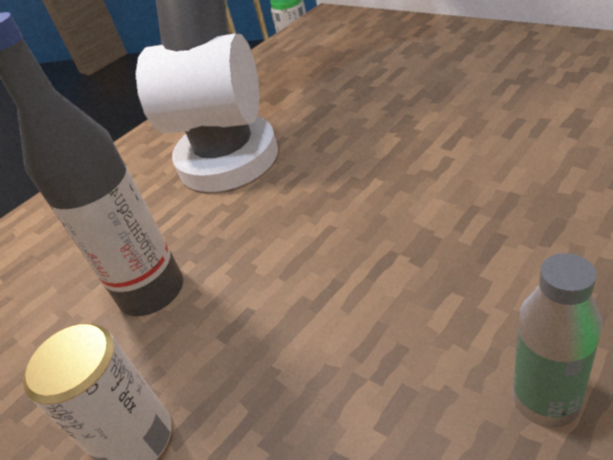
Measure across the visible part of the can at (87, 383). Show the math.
Real span ≈ 13.1 cm
Endpoints: (45, 341), (159, 455)
Span in pixels = √((159 − 45)² + (455 − 341)²) = 161 px
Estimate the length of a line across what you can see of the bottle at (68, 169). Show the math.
Real span ≈ 7.4 cm
Endpoints: (38, 190), (111, 140)
Span in pixels = √((111 − 38)² + (190 − 140)²) = 88 px
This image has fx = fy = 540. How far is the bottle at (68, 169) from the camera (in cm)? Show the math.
Distance = focal length × real span ÷ span in pixels = 540 × 7.4 ÷ 88 = 45.4 cm
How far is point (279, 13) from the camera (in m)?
1.301
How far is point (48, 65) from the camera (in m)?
3.610
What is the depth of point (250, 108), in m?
0.674
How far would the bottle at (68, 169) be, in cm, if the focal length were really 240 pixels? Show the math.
Distance = focal length × real span ÷ span in pixels = 240 × 7.4 ÷ 88 = 20.2 cm
